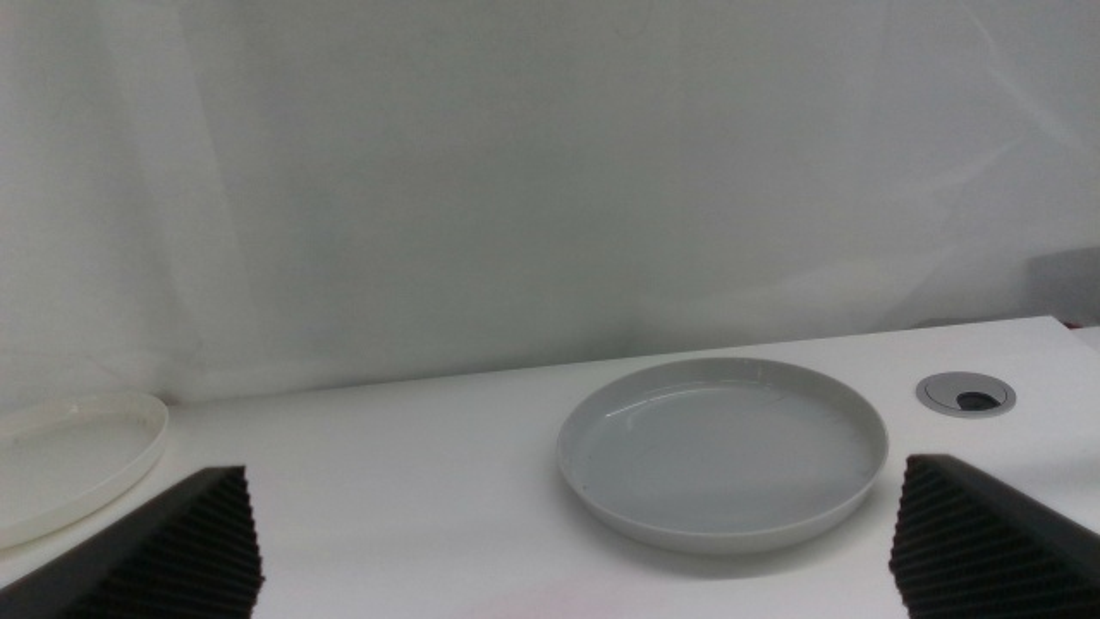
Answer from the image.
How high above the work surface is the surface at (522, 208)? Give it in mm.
Approximately 127 mm.
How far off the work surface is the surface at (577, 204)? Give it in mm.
Approximately 124 mm.
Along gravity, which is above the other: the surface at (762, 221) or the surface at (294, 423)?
The surface at (762, 221).
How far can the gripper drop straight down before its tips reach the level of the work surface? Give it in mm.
Approximately 194 mm.
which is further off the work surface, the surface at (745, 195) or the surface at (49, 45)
The surface at (49, 45).
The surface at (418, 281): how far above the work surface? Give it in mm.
Approximately 81 mm.
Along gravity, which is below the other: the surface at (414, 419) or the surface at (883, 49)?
The surface at (414, 419).
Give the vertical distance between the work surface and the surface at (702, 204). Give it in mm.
Approximately 111 mm.
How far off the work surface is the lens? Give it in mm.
Approximately 267 mm.
